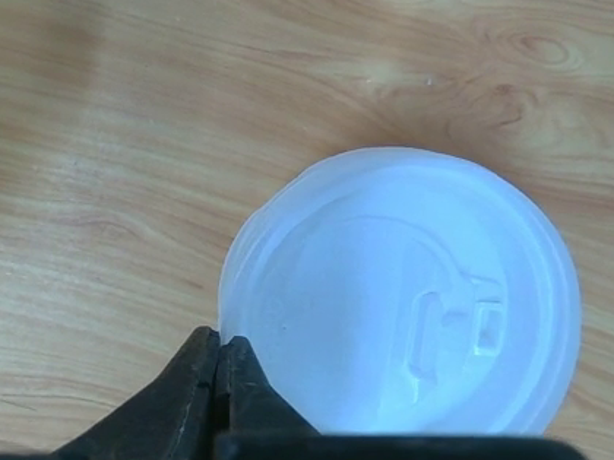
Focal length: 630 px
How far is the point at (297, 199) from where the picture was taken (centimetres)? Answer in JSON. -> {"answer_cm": 15.2}
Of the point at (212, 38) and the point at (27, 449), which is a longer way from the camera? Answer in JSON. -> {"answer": "point at (27, 449)"}
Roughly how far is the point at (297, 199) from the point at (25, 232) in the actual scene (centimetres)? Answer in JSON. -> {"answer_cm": 9.3}
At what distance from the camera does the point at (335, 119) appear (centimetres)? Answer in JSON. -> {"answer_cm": 18.4}
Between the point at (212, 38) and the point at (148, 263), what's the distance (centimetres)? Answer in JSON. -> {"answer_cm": 7.0}
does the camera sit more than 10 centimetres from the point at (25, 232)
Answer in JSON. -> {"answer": true}
